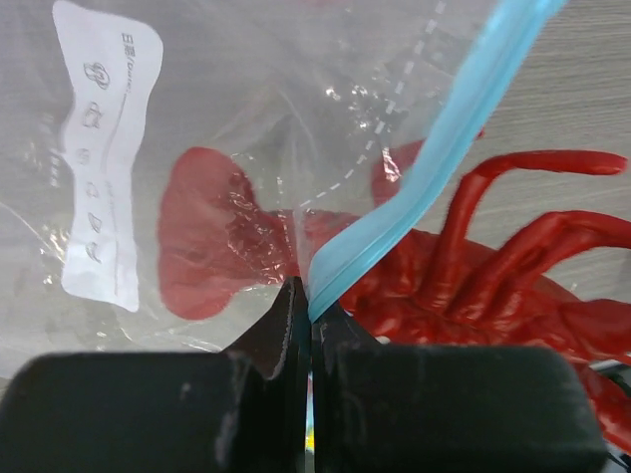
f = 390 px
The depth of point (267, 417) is 4.9 centimetres.
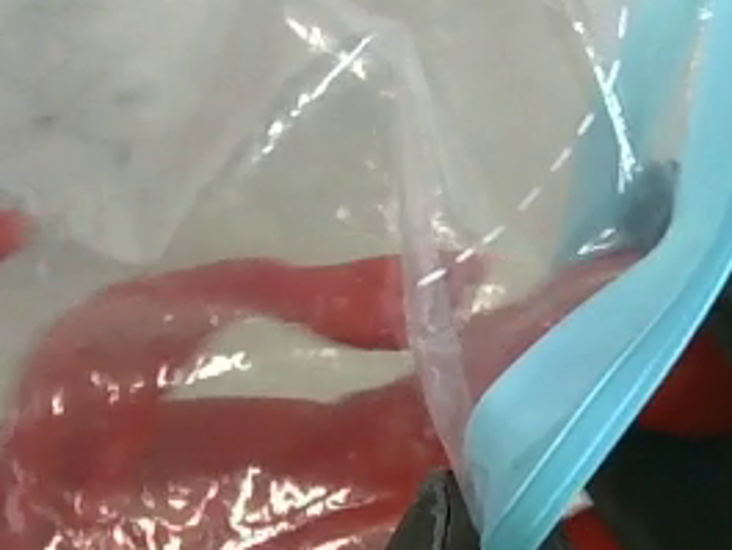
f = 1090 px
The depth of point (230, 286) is 29.5 centimetres.
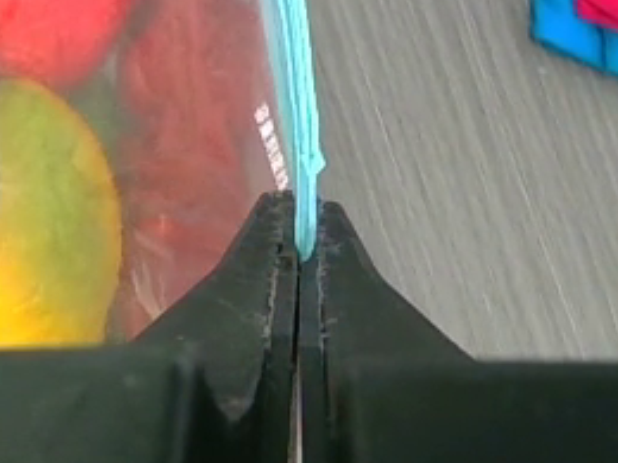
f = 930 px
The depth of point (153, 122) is 25.2 centimetres.
